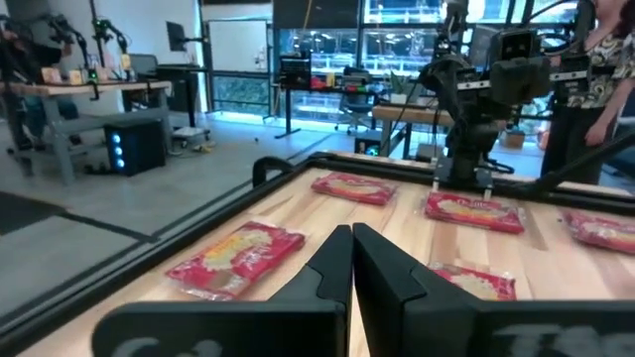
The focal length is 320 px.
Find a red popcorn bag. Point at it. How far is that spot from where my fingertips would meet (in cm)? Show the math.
Where the fingertips would meet: pixel (350, 237), depth ≈ 11.0 cm
Red popcorn bag: pixel (214, 276), depth ≈ 38.2 cm
Ahead = object depth - fingertip depth = 38.2 - 11.0 = 27.2 cm
Right of the fingertips ≈ -13.6 cm
Down from the fingertips ≈ 9.4 cm
Straight-line distance = √(ahead² + right² + down²) = √(27.2² + (-13.6)² + 9.4²) = 31.8 cm
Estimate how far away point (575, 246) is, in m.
0.51
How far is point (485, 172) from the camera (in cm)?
73.8
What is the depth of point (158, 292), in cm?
37.6
